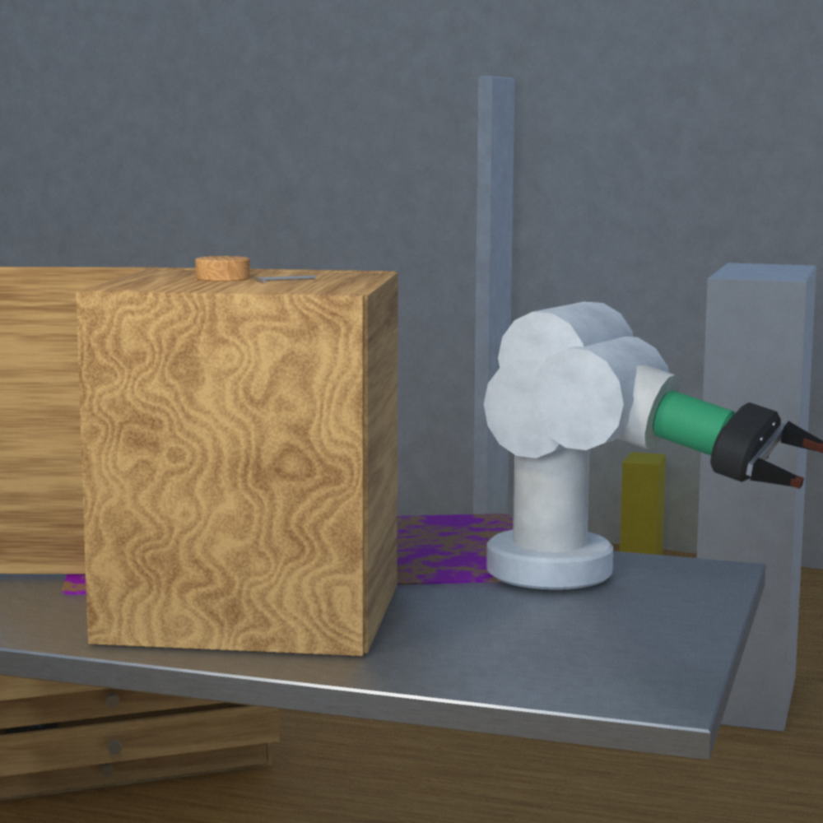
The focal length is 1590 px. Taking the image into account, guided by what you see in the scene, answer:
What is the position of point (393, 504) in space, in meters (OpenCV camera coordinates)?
(-0.019, 0.100, 1.695)

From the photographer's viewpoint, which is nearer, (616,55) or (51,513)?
(51,513)

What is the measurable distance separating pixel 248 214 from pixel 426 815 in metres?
2.809

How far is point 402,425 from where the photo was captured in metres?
5.267

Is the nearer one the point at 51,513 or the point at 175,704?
the point at 51,513

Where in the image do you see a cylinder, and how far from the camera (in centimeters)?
(222,268), 157.7 centimeters

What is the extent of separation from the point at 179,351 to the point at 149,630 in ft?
0.906

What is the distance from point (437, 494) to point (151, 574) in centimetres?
374.4

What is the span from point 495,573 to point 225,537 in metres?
0.373

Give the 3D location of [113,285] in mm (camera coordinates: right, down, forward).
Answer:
(-287, -121, 1533)

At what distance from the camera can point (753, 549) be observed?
3419 mm

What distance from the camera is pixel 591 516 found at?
197.85 inches

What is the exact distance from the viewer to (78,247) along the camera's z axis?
5.727m

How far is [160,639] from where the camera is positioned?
60.50 inches

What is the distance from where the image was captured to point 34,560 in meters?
1.769

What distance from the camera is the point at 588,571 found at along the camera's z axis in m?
1.734

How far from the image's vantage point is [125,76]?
552.0 centimetres
